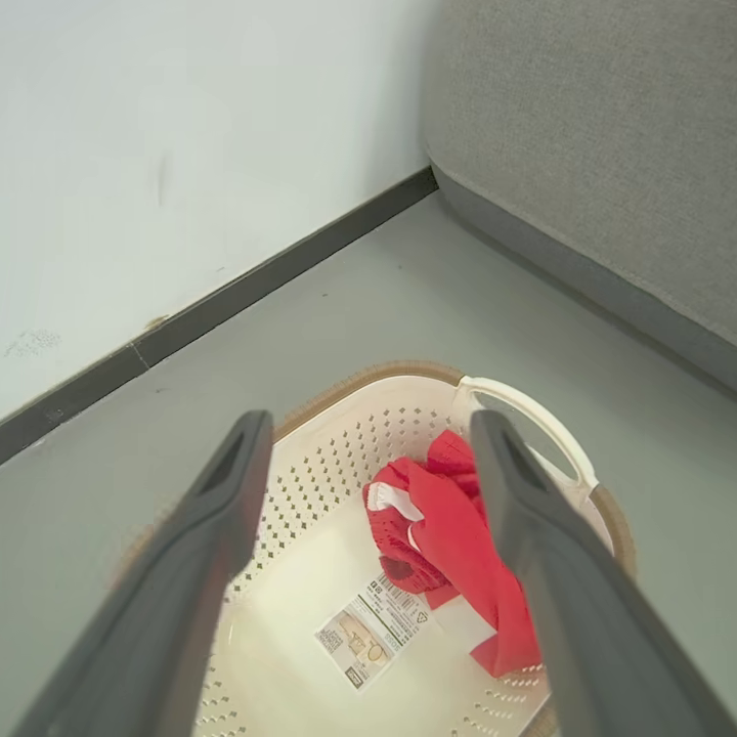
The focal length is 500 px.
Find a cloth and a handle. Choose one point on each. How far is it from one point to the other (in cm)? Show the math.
Cloth: at (439, 559), depth ≈ 33.0 cm
Handle: at (476, 385), depth ≈ 36.1 cm
Gap in the image plane ≈ 11.7 cm
Depth gap = 36.1 − 33.0 = 3.1 cm
Total distance = √(gap in the image plane² + depth gap²) = √(11.7² + 3.1²) = 12.1 cm
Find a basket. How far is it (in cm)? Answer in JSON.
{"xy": [280, 692], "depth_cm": 38.0}
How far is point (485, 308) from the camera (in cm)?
61.3
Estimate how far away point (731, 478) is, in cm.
48.2
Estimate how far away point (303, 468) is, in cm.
38.6
